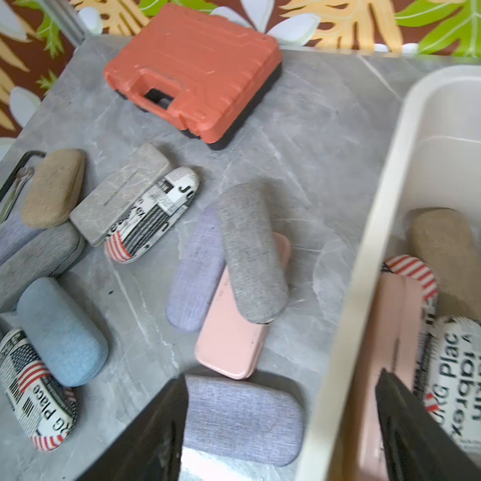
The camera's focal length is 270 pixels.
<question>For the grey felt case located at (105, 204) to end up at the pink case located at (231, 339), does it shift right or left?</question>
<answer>right</answer>
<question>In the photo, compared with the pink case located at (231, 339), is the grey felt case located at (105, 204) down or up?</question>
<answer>up</answer>
